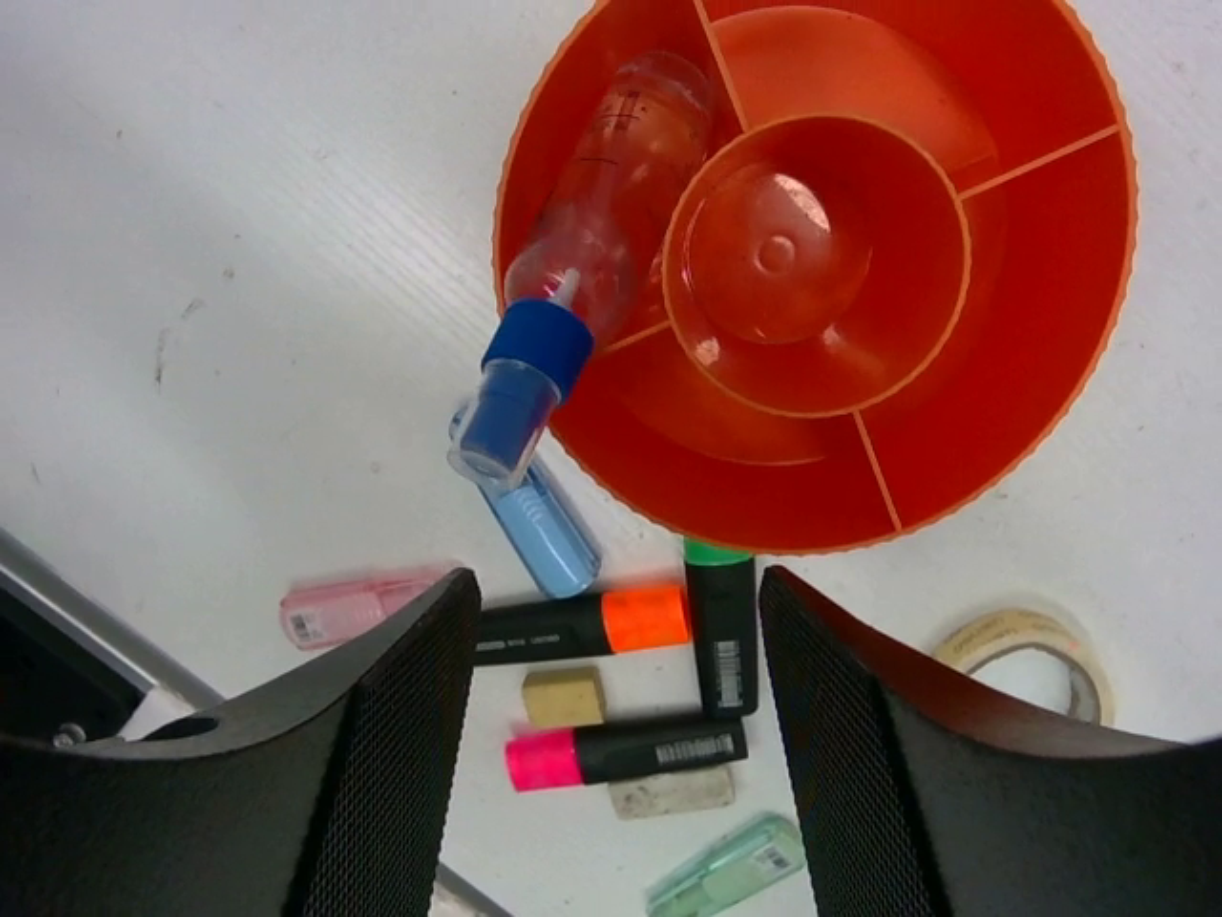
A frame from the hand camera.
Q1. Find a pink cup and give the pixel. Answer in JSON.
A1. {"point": null}

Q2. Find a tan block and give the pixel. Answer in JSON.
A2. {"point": [562, 696]}

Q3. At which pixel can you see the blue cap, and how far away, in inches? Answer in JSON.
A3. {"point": [520, 388], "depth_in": 6.5}

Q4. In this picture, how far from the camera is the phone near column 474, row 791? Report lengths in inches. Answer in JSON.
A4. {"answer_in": null}

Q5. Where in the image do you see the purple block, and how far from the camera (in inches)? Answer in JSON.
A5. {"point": null, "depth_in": null}

